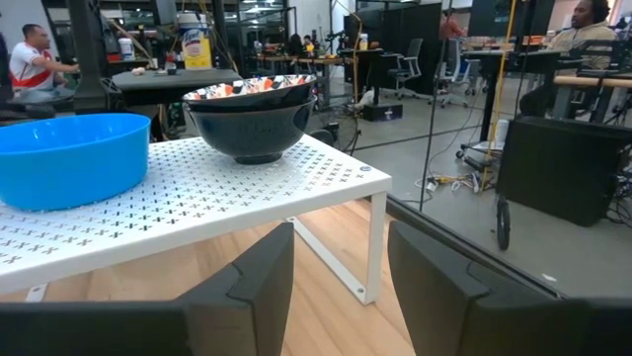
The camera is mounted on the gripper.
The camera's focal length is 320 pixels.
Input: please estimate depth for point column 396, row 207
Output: 47.5 centimetres
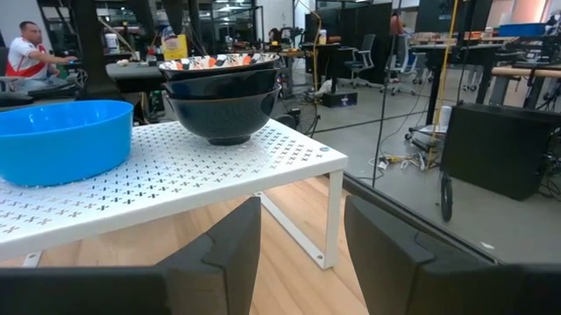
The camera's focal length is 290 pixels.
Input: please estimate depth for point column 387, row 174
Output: 215.6 centimetres
